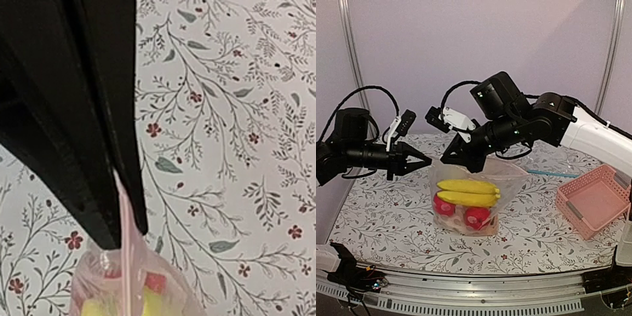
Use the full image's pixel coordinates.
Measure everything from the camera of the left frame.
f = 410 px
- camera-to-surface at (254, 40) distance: 589 millimetres
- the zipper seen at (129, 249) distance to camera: 107 millimetres
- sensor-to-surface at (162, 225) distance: 442 millimetres
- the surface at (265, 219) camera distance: 461 millimetres
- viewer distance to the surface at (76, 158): 104 millimetres
